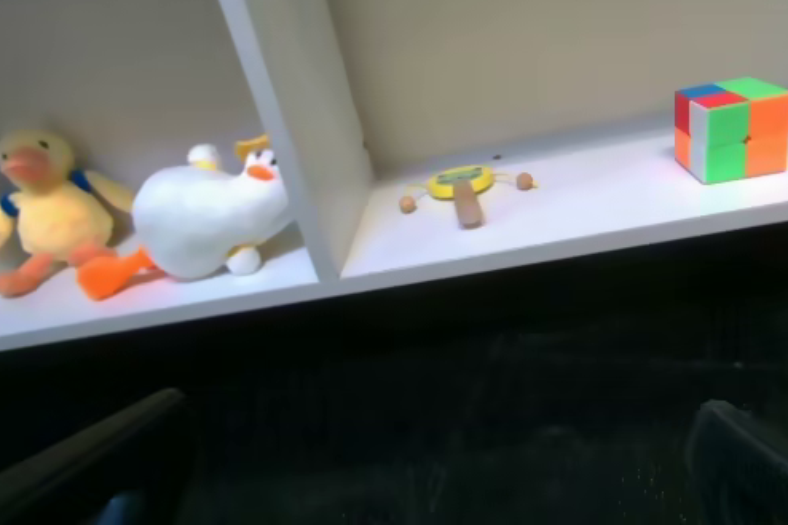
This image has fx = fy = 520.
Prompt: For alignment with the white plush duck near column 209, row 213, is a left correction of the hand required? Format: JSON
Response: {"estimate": true}

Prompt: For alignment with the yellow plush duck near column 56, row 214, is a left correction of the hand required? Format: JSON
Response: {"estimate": true}

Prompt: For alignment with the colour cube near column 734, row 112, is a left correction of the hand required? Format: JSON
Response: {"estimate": false}

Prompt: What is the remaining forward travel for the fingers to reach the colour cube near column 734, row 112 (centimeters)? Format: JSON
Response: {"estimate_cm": 23.4}

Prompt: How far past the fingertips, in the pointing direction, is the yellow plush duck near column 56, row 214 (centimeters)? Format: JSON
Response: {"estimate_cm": 29.4}

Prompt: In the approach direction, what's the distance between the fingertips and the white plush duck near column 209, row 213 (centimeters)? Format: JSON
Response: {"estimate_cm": 22.3}

